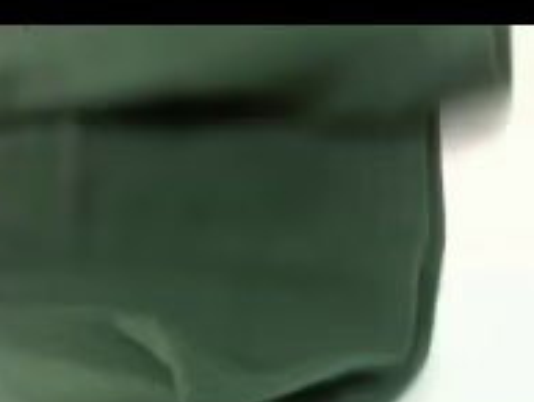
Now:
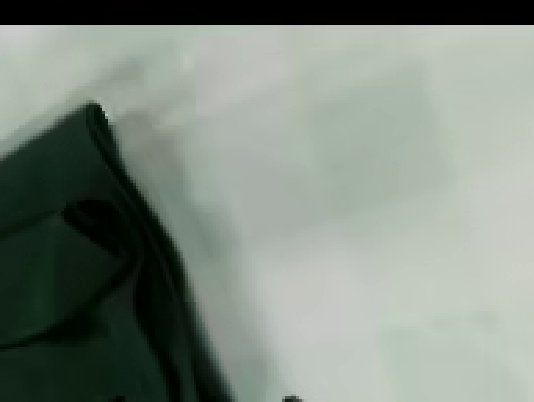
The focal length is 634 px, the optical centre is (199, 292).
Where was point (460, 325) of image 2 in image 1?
out of view
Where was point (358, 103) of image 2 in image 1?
out of view
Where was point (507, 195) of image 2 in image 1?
out of view
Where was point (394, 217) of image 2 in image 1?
out of view
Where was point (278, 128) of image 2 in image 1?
out of view
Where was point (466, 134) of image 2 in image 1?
out of view
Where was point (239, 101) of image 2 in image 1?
out of view
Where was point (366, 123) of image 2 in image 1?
out of view
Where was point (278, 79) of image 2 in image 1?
out of view
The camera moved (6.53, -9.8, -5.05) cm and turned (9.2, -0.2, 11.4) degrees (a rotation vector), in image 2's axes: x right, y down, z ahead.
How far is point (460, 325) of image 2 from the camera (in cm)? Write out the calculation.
In image 1: out of view, so can't triangulate
Estimated depth ≈ 20.4 cm
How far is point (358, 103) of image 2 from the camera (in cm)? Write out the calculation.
In image 1: out of view, so can't triangulate
Estimated depth ≈ 20.7 cm
